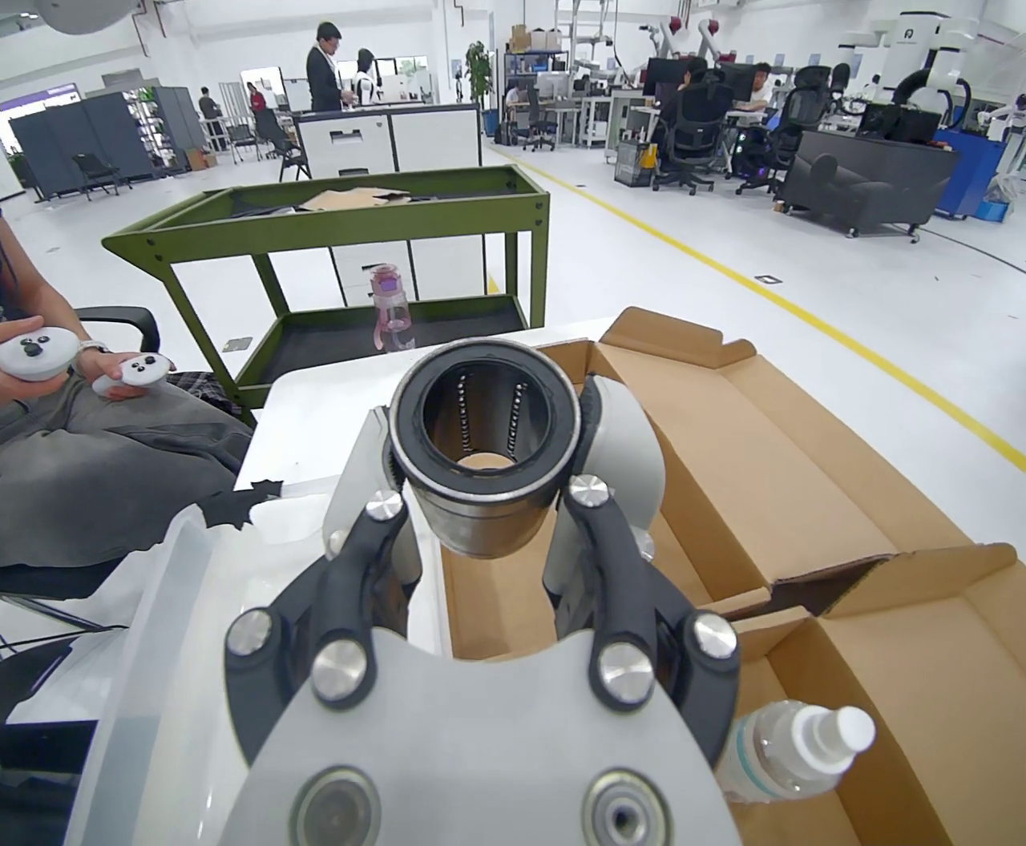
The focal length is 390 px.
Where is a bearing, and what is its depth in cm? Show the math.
Pixel: (486, 490)
Opposite edges: (411, 482), (578, 399)
Apparent size = √((578 − 411)² + (482 − 399)²) = 186 px
Actual size ≈ 5.0 cm
Distance = focal length × actual size ÷ apparent size = 390 × 5.0 ÷ 186 = 10.5 cm
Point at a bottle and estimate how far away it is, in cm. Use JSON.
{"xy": [794, 748], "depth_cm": 14.6}
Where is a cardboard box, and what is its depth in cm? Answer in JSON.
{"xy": [495, 609], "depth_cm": 30.9}
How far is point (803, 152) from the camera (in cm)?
283.4
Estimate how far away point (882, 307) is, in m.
1.864
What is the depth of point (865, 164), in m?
2.453
